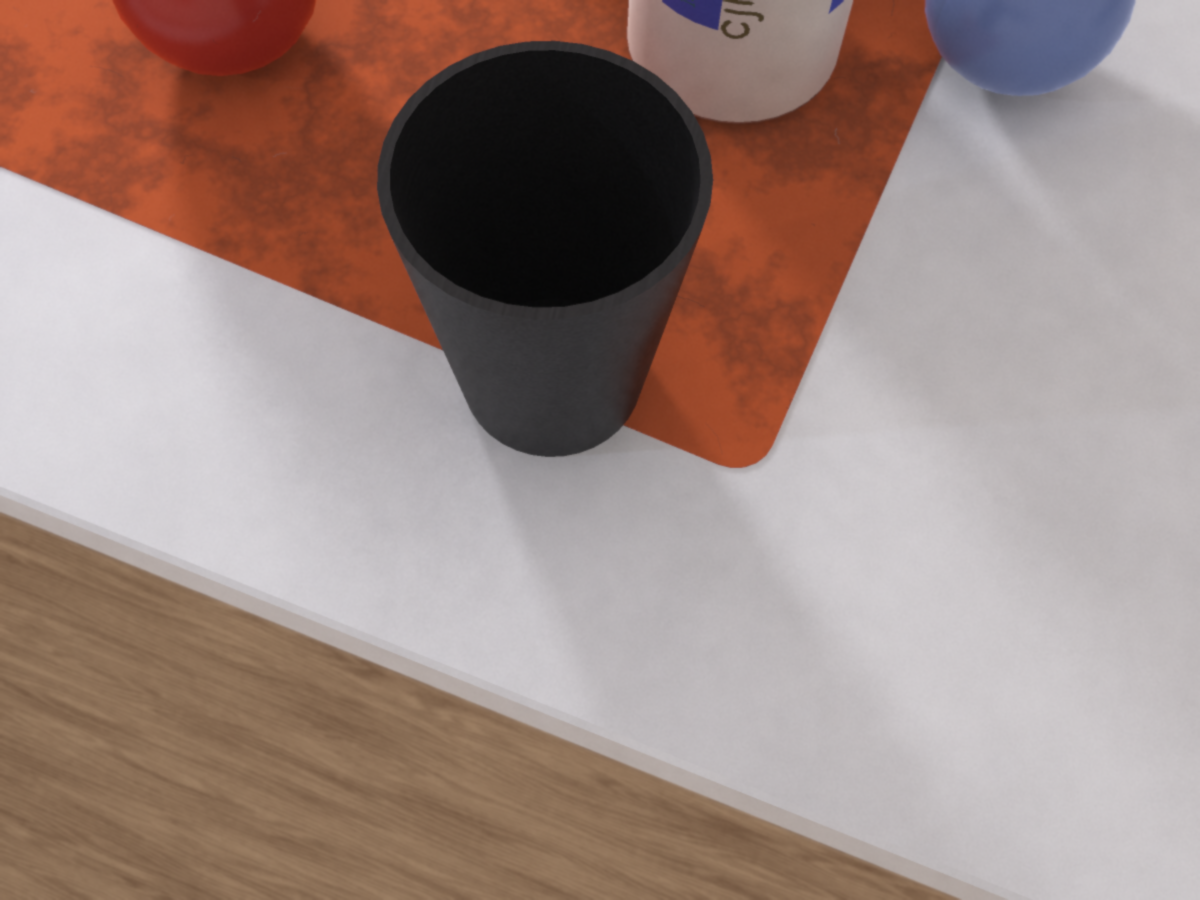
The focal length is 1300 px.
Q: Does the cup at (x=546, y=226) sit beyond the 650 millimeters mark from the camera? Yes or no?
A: no
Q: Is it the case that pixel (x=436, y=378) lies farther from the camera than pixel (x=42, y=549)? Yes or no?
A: no
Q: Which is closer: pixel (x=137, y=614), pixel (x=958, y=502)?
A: pixel (x=958, y=502)
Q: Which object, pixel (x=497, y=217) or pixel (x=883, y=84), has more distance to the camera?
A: pixel (x=883, y=84)
